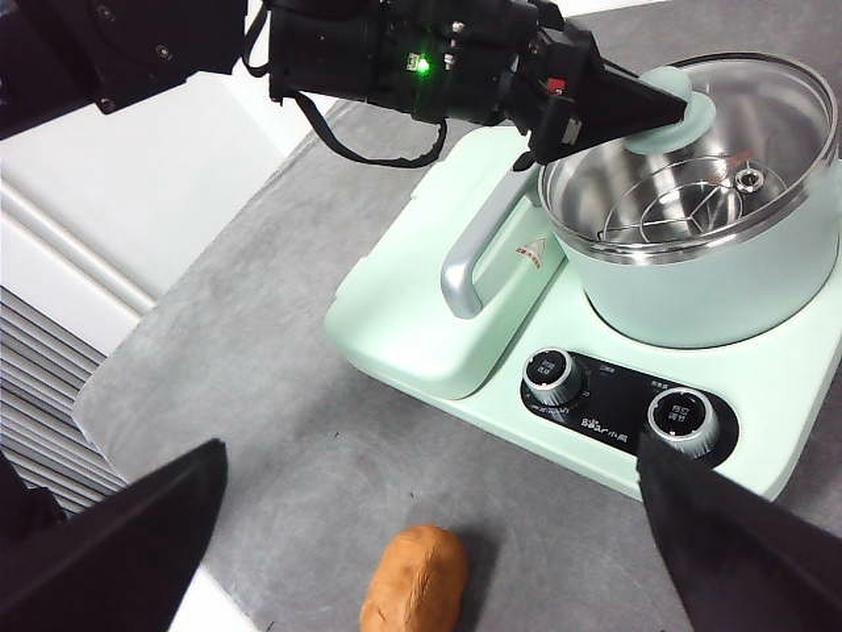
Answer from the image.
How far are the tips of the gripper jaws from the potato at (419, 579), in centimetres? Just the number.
27.2
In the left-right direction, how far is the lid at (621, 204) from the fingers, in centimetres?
right by 11.1
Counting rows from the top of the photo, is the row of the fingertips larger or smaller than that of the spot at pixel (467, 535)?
smaller
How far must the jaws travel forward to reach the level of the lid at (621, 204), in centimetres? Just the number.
24.4
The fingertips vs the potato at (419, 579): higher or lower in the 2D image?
higher
